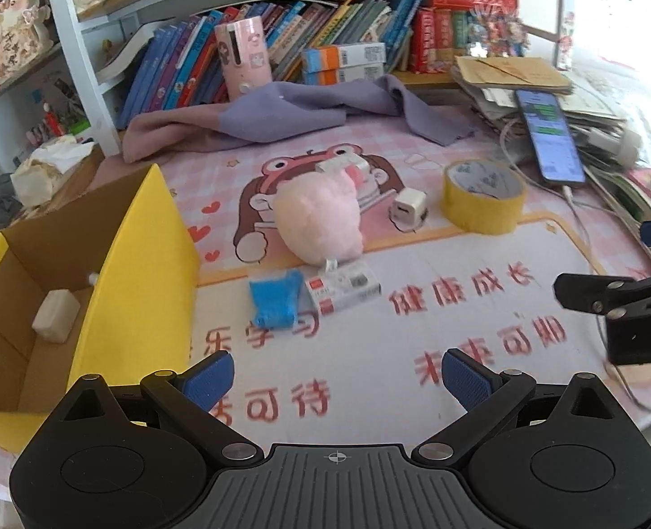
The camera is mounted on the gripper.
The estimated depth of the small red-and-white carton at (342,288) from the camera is 26.9 cm.
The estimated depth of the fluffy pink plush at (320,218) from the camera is 26.2 cm.
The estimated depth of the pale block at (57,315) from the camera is 26.8 cm.
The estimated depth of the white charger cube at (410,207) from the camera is 31.8 cm.
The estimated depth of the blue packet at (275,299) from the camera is 26.8 cm.
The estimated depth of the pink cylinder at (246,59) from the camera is 47.6 cm.
